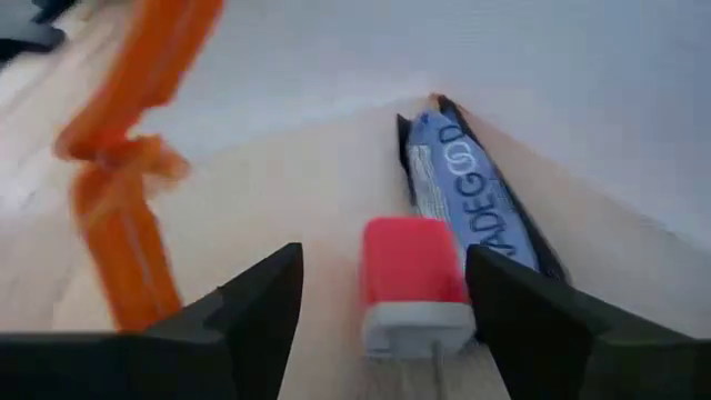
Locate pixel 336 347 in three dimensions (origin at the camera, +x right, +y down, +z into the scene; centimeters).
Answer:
(-0.6, 5.1, 12.4)

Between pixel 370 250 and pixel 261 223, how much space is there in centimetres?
6.3

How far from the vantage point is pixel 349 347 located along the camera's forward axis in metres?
0.124

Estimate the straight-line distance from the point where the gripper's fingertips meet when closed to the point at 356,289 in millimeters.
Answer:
37

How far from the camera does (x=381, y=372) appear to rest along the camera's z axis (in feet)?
0.393

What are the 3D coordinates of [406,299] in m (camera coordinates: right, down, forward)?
(0.015, 0.029, 0.106)

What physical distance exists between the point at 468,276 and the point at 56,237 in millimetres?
165

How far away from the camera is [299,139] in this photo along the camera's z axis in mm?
204

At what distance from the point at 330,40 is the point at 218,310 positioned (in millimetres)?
270

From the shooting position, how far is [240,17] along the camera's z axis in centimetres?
31.1

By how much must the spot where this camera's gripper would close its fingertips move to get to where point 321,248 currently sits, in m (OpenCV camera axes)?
(-0.024, 0.002, 0.044)

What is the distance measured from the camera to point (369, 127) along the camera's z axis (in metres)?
0.216

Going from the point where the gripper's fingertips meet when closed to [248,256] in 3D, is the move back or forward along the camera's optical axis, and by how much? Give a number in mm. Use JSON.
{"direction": "forward", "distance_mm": 38}

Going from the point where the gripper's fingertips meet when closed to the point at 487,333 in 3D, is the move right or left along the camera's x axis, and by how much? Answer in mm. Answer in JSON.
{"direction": "right", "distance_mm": 24}

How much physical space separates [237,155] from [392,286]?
0.123 meters

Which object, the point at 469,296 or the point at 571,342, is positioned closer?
the point at 571,342

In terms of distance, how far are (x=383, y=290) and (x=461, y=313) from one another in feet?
0.077

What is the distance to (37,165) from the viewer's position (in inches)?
7.05

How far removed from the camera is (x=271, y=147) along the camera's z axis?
0.198 metres

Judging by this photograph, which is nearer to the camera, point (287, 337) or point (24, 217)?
point (287, 337)

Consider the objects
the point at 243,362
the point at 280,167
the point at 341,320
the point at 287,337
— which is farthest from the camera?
the point at 280,167

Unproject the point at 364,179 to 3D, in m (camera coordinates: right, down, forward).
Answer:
(0.006, -0.011, 0.185)

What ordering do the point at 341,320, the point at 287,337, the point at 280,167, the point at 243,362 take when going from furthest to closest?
the point at 280,167 → the point at 341,320 → the point at 287,337 → the point at 243,362

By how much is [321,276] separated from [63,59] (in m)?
0.257

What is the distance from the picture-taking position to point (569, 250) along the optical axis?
163mm

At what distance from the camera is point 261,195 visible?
0.565ft
